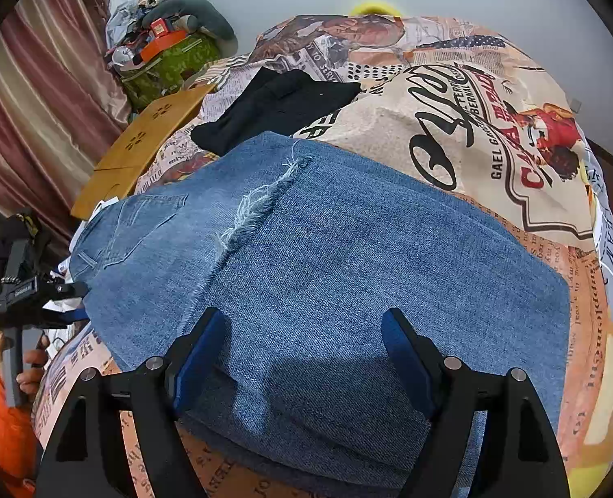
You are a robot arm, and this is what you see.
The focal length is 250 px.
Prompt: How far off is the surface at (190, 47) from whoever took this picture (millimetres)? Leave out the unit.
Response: 1010

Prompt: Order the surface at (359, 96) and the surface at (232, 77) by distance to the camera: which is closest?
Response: surface at (359, 96)

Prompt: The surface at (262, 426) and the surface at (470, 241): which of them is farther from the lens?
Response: surface at (470, 241)

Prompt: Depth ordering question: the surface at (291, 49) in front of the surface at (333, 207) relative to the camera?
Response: no

